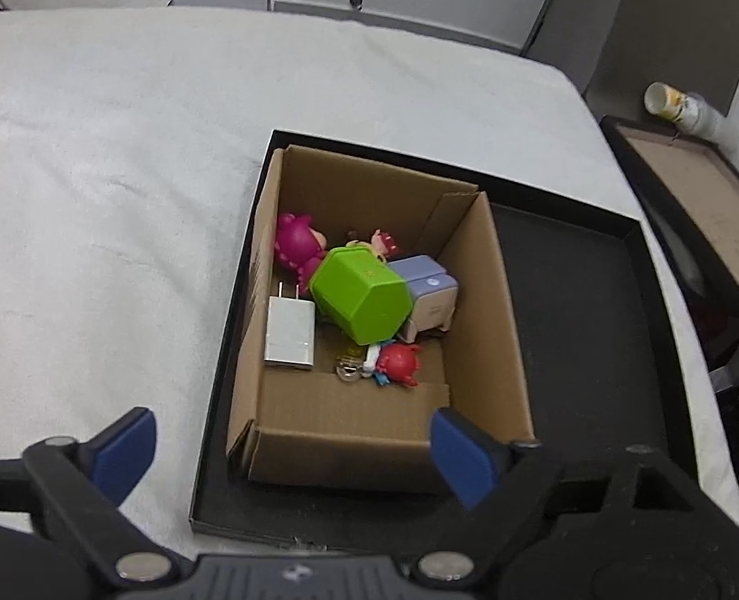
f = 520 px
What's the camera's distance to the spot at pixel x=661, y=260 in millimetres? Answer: 517
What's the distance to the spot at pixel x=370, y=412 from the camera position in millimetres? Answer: 315
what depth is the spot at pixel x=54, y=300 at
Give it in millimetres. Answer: 303
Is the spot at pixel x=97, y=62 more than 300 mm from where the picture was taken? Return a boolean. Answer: true
